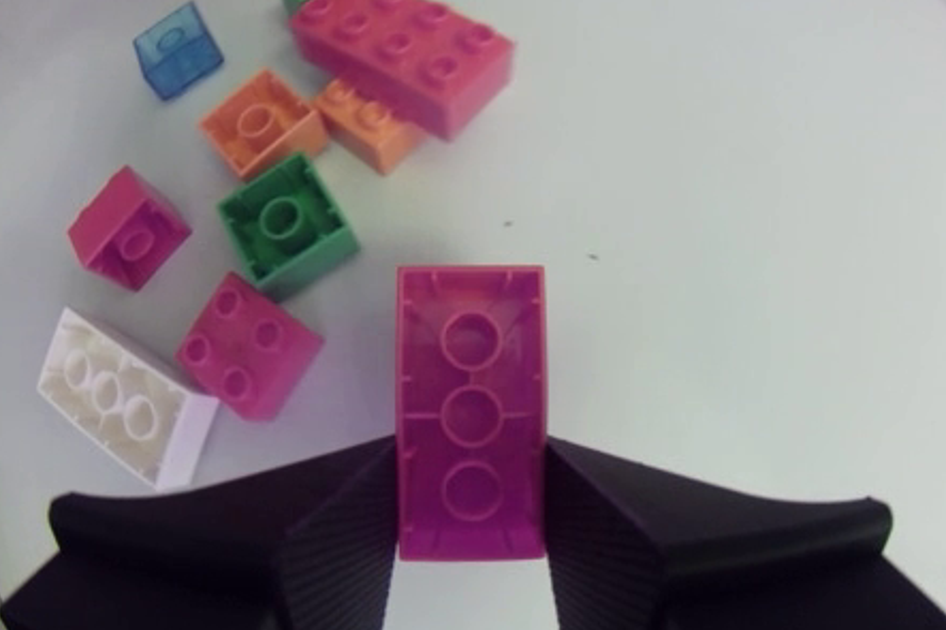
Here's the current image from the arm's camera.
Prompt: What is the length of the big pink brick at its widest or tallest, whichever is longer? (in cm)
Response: 6.3 cm

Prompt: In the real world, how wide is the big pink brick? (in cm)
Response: 3.1 cm

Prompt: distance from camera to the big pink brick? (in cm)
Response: 10.2 cm

